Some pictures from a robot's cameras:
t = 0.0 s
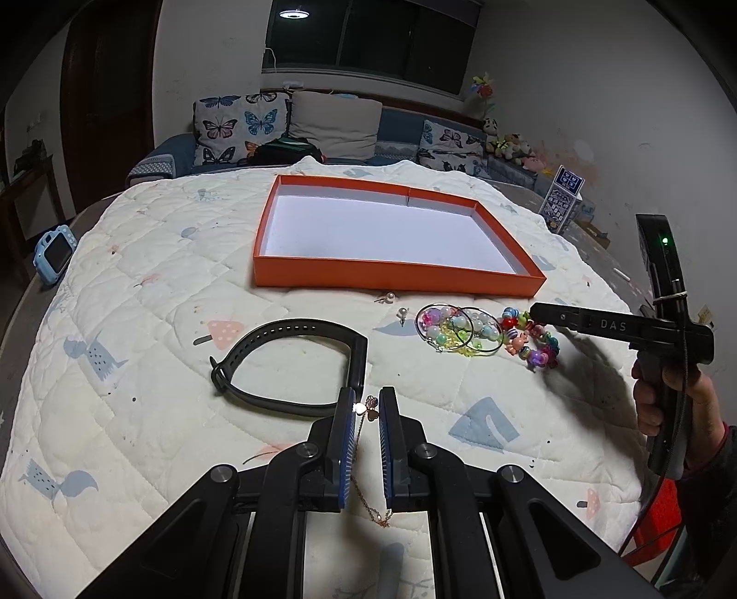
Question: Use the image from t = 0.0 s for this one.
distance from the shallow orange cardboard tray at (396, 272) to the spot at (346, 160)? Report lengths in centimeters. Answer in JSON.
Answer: {"estimate_cm": 166.0}

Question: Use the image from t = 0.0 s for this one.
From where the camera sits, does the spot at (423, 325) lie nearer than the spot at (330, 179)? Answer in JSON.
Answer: {"estimate": true}

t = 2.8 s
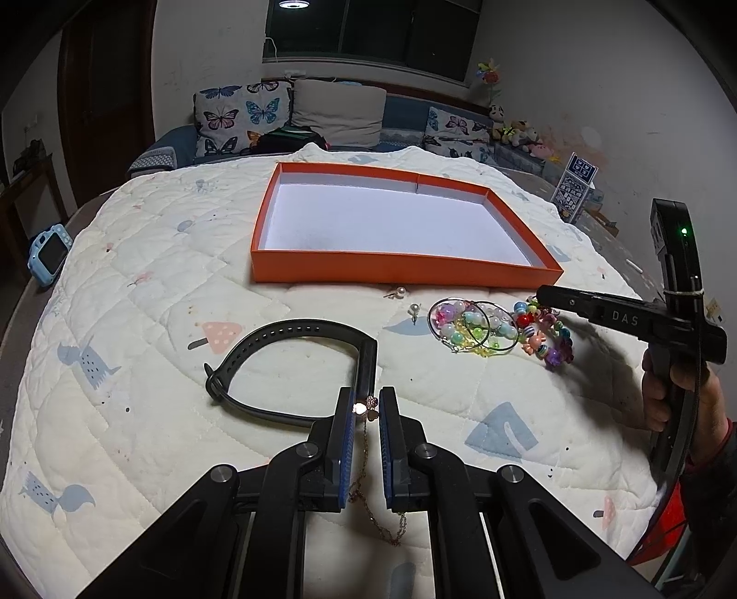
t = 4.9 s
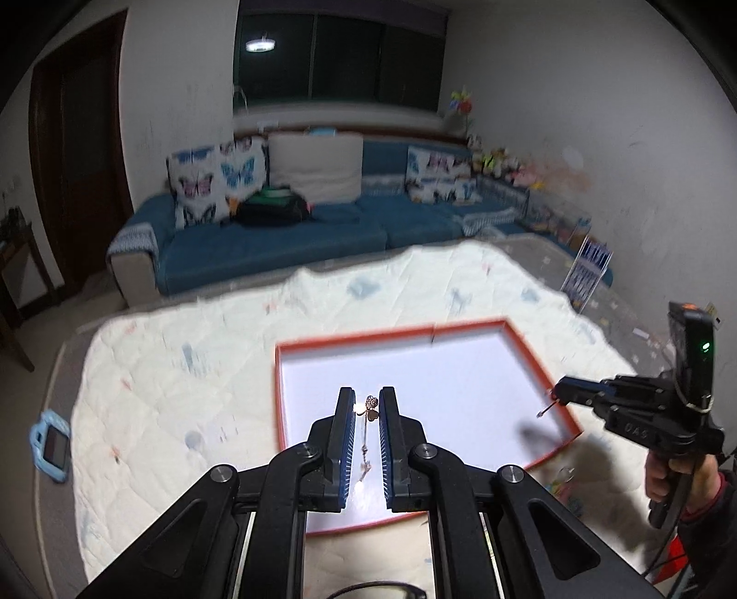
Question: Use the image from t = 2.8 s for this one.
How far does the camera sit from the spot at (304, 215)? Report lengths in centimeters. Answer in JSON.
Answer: {"estimate_cm": 27.3}

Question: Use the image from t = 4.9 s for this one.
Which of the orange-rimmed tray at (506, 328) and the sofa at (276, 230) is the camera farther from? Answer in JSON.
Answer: {"estimate": "sofa"}

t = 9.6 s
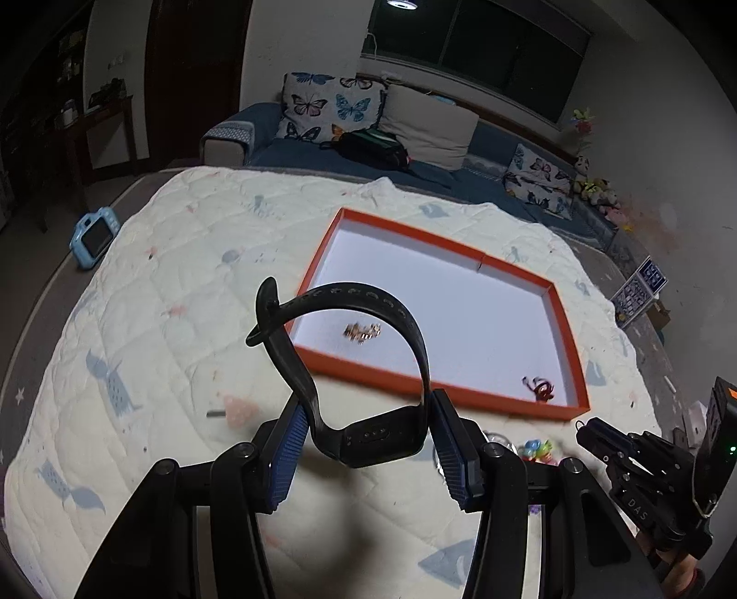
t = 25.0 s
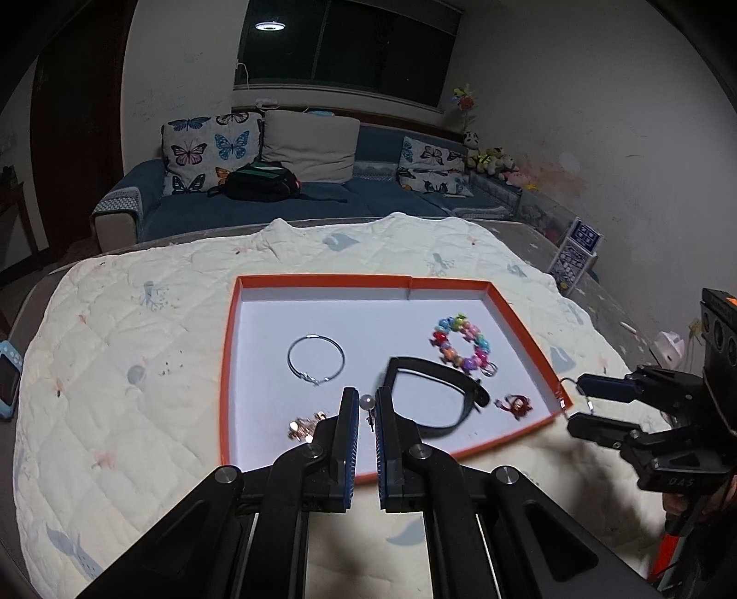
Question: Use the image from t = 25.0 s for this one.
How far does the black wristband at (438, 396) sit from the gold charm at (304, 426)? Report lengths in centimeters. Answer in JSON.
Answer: {"estimate_cm": 11.6}

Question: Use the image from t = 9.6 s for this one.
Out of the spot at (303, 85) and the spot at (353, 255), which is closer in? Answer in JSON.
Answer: {"estimate": "spot at (353, 255)"}

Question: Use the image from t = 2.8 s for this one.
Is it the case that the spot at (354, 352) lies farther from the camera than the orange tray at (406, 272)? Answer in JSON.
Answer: {"estimate": false}

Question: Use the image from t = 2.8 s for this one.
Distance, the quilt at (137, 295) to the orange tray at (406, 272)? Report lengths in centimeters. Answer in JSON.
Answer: {"estimate_cm": 22.7}

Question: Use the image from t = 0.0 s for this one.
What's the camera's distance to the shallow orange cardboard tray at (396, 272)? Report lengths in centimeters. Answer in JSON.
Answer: {"estimate_cm": 23.3}

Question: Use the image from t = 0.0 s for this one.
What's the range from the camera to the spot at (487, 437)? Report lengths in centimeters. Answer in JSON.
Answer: {"estimate_cm": 16.5}

